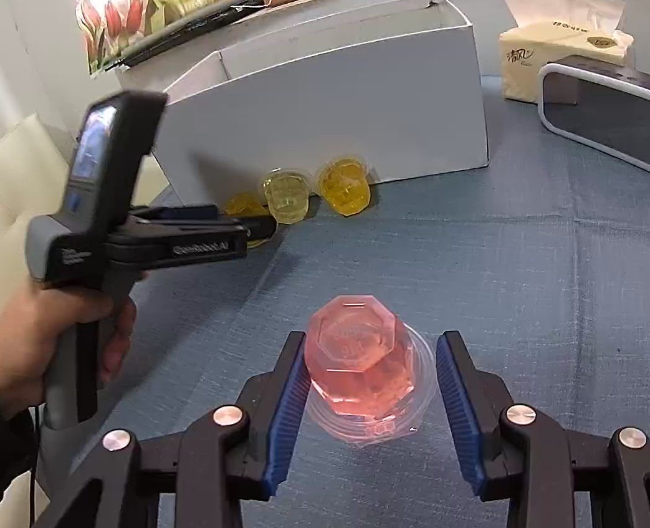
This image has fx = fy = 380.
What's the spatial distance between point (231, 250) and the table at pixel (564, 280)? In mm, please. My estimate is 199 millimetres.
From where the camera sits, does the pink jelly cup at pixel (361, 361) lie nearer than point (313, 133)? yep
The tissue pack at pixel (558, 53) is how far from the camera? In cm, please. That's 27.0 centimetres.
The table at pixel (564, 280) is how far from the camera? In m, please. I'd say 0.189 metres.
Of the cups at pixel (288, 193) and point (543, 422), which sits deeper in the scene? That's the cups at pixel (288, 193).
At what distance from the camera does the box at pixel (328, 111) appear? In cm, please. Approximately 26.9 centimetres.
